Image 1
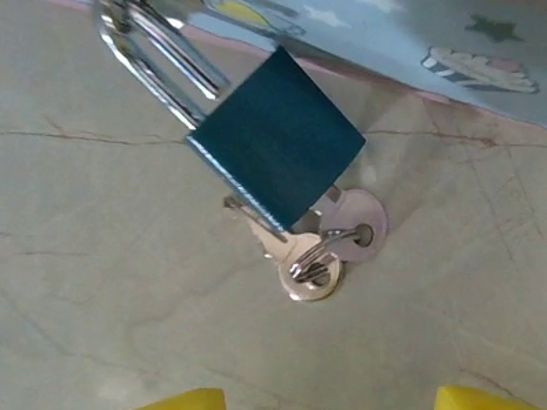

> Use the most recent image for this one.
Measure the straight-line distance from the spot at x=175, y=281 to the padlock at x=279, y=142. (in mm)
roughly 45 mm
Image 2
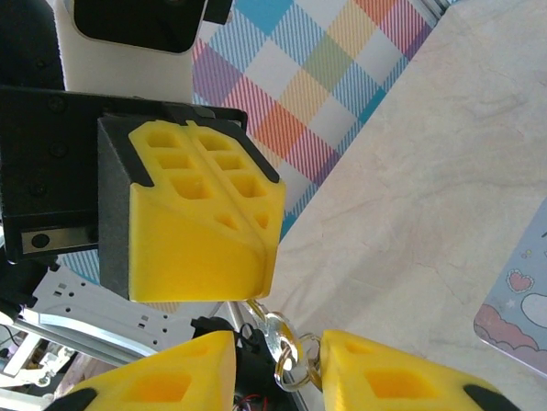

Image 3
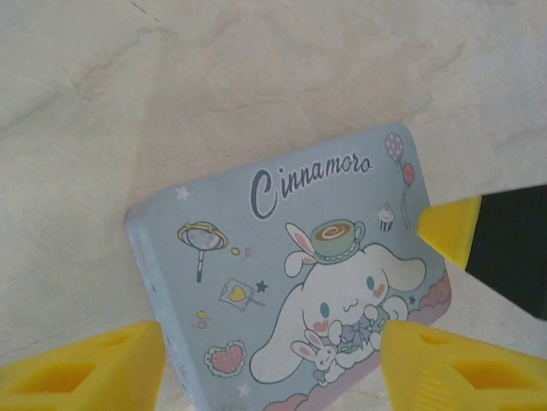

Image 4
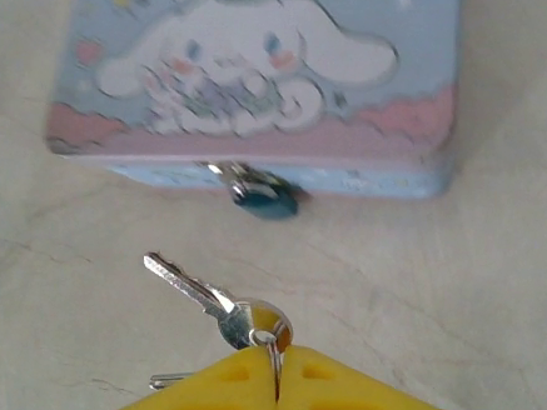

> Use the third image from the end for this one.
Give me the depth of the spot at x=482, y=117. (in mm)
roughly 484 mm
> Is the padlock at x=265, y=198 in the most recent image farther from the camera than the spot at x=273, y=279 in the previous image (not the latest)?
yep
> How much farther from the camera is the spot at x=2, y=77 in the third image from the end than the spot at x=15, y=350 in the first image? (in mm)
31 mm
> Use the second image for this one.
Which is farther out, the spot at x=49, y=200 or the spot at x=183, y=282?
the spot at x=49, y=200
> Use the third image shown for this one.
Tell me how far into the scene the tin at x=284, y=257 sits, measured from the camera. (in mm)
roughly 177 mm
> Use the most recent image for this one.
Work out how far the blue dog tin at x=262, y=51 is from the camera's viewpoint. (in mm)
roughly 187 mm
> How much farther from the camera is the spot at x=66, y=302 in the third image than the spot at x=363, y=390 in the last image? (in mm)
119 mm
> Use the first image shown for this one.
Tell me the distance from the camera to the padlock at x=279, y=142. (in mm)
roughly 94 mm
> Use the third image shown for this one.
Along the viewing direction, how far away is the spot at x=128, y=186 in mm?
roughly 214 mm
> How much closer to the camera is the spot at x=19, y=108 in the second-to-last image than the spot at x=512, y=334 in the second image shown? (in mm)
53 mm
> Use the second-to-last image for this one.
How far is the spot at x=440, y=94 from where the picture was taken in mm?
roughly 377 mm
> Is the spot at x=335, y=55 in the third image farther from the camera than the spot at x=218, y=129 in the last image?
yep
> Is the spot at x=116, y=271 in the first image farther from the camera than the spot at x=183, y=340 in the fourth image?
nope
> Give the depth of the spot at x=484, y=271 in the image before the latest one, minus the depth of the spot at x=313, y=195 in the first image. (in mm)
65 mm
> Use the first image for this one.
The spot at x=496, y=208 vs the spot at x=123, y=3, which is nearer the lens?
the spot at x=123, y=3
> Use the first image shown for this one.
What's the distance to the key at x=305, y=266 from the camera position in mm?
roughly 112 mm
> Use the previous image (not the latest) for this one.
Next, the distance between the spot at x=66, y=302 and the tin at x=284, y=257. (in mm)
roughly 121 mm
